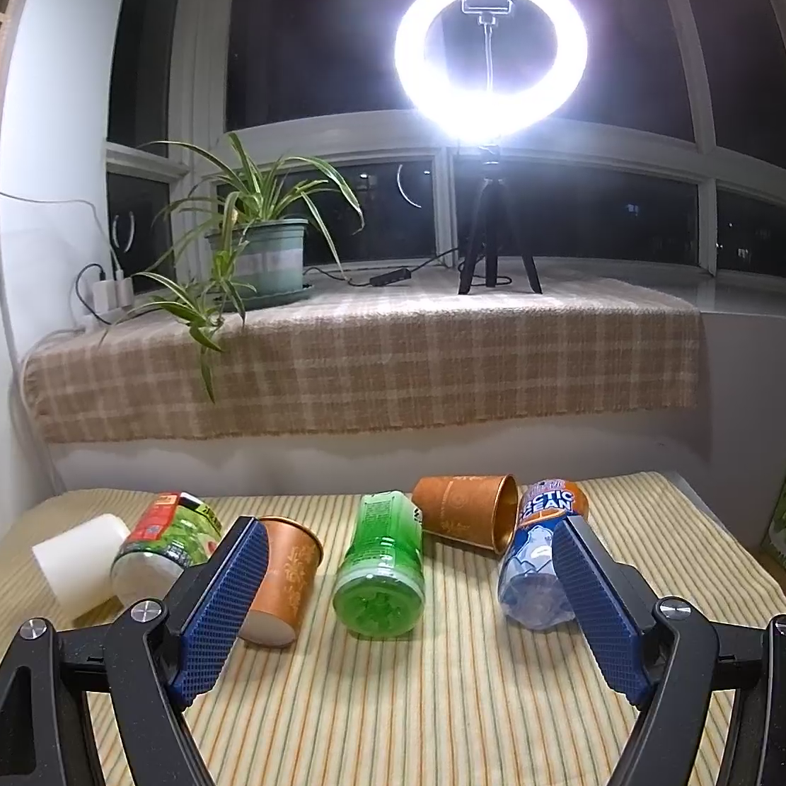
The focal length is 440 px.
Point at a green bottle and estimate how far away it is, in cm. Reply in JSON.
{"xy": [377, 600], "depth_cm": 27.3}
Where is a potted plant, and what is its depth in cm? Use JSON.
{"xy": [255, 239], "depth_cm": 51.8}
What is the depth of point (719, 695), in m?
0.187
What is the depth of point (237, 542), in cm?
9.7
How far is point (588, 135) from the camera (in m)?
1.040
